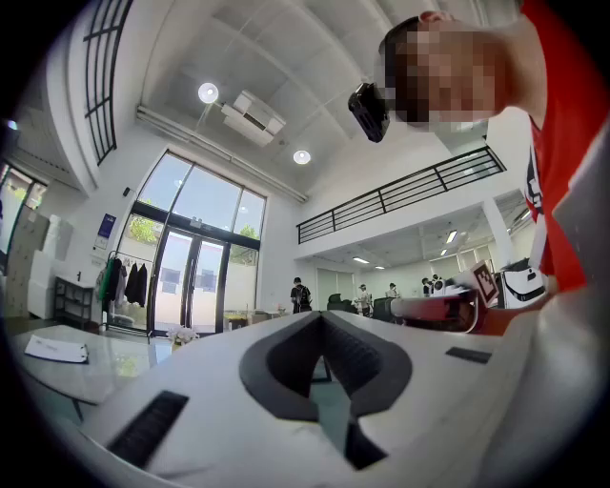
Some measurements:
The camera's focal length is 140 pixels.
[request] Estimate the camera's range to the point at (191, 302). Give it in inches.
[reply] 93.8 in
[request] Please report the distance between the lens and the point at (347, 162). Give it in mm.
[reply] 4160 mm
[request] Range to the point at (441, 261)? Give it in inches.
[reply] 201.5 in
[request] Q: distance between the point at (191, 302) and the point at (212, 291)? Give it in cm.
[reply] 52.4 cm
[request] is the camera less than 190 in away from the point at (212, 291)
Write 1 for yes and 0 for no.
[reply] 1
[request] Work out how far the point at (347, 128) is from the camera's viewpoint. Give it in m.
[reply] 3.626 m
